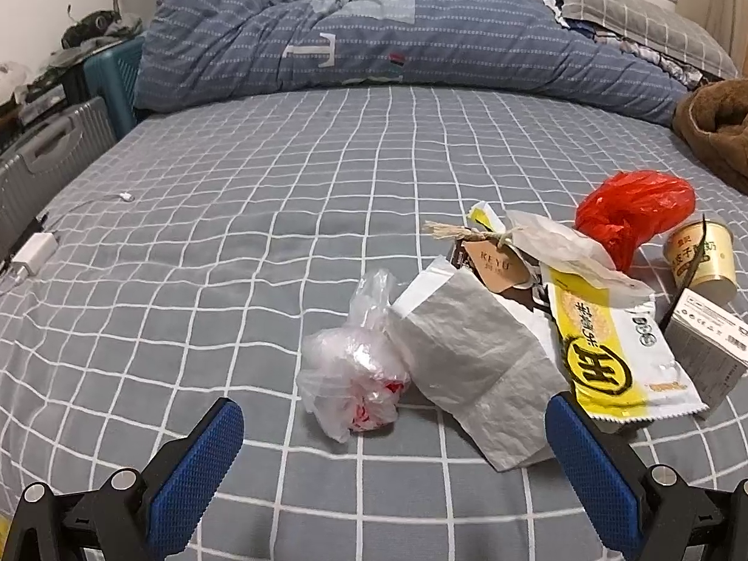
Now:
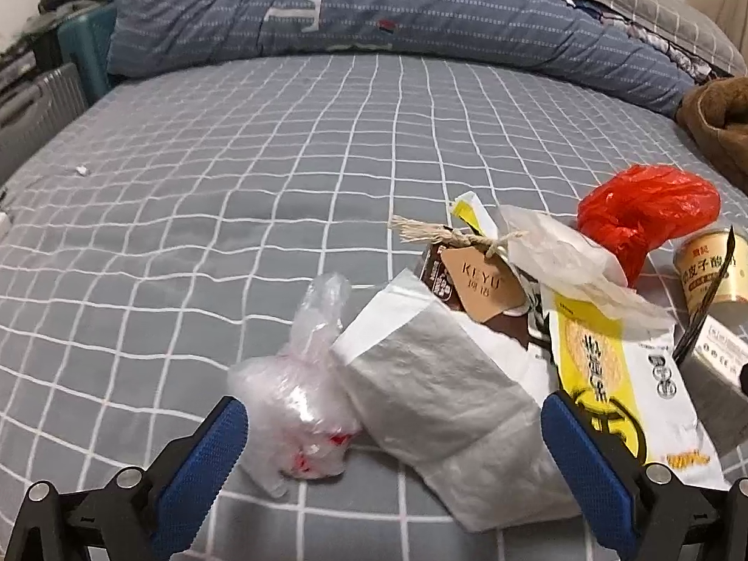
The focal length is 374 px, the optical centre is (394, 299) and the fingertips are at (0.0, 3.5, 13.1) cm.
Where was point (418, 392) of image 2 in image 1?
[455, 335]
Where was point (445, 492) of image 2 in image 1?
[478, 433]
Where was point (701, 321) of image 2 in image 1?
[680, 293]
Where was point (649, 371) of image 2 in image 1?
[633, 328]
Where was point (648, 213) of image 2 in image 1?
[631, 211]
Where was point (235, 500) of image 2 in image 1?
[303, 453]
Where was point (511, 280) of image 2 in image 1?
[517, 263]
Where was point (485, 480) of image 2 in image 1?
[509, 412]
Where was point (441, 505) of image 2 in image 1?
[475, 449]
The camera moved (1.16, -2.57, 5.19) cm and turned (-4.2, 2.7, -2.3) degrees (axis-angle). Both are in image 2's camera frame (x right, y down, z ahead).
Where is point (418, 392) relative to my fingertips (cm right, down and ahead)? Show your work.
In image 1: (455, 335)
Lens distortion: small
Corrected for the turn = (455, 335) rotated by (4.2, -2.7, 2.3) degrees = (436, 309)
Parallax in y = 309 - 392 = -83 px
Pixels from centre = 309 - 299 = 10 px
Depth = (focal length * move down - pixels from centre * move ahead) / parallax = (374 * (-2.57) - 10 * 5.19) / (-83) = (-961.18 - 51.9) / (-83) = -1013.08 / (-83) = 12.2 cm
Right of the camera = (x - centre x) * depth / focal length = (418 - 394) * 12.2 / 374 = 0.8 cm
Down from the camera = (y - centre y) * depth / focal length = (392 - 299) * 12.2 / 374 = 3.0 cm
From the fingertips = (right, down, depth) - fingertips = (0.8, 3.0, 12.2) - (0.0, 3.5, 13.1) = (0.8, -0.5, -0.9) cm
Between the fingers? yes
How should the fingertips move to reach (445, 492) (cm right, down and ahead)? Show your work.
In image 1: (478, 433)
Lens distortion: too large to triangulate
Depth by eye ≈ 15.4 cm
Right of the camera ≈ 2.4 cm
Down from the camera ≈ 8.8 cm
From the fingertips = (right, down, depth) - fingertips = (2.4, 8.8, 15.4) - (0.0, 3.5, 13.1) = (2.4, 5.3, 2.3) cm
Between the fingers? no
